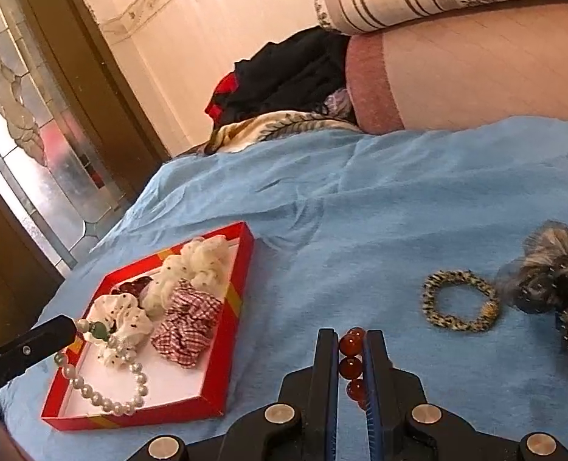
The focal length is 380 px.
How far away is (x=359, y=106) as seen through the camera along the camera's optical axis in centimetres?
63.4

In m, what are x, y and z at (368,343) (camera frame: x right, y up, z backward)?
(0.025, -0.035, -0.110)

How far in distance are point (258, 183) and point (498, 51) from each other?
17.03 inches

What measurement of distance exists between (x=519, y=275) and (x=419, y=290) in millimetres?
94

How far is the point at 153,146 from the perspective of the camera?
4.222ft

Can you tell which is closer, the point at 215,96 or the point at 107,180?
the point at 215,96

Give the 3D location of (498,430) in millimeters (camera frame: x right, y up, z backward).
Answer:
(122, -119, -169)

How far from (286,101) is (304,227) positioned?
1.290 ft

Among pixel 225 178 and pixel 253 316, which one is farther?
pixel 225 178

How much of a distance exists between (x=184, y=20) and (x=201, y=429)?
1137mm

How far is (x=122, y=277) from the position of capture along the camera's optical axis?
549mm

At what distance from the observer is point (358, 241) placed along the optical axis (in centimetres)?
37.5

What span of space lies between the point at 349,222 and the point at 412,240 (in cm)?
9.9

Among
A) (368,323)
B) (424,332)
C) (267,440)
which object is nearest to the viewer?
(267,440)

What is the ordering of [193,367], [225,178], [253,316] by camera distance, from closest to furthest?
[193,367], [253,316], [225,178]

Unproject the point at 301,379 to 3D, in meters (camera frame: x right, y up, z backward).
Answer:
(0.004, -0.039, -0.092)

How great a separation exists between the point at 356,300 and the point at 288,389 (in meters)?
0.233

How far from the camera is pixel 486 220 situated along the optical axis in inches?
12.30

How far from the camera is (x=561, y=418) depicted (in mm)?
152

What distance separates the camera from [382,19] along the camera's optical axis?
495 mm

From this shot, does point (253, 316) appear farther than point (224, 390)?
Yes

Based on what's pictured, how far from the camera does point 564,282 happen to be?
169mm

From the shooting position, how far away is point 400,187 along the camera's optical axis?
1.321 feet
